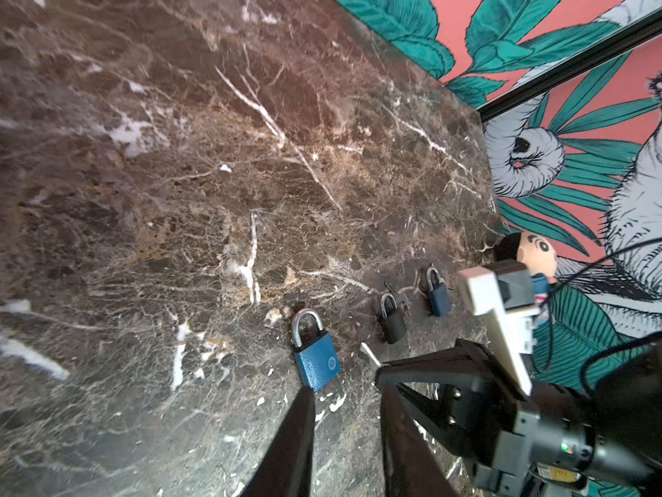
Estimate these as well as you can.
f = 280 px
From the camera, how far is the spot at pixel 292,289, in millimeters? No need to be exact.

256

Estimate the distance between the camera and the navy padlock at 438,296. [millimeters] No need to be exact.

384

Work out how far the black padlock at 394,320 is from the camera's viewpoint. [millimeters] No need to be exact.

320

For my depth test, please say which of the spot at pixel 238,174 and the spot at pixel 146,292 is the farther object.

spot at pixel 238,174

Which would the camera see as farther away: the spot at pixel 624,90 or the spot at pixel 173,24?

spot at pixel 624,90

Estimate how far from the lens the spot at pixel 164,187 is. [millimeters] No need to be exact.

204

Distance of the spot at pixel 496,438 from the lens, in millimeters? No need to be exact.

188

